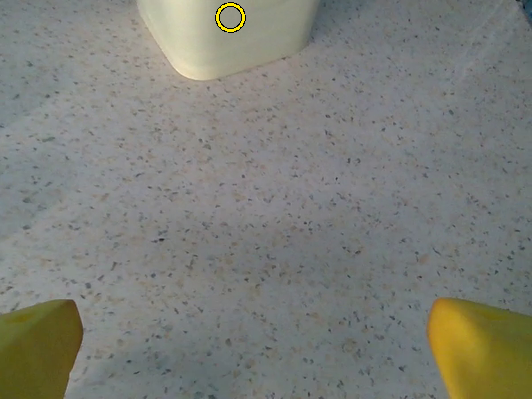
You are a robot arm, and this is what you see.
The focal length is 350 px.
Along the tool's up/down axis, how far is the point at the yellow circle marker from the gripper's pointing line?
About 7.2 centimetres up.
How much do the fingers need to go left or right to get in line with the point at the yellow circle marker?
Probably 1.3 centimetres to the left.
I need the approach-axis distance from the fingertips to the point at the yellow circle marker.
The point at the yellow circle marker: 17.7 centimetres.
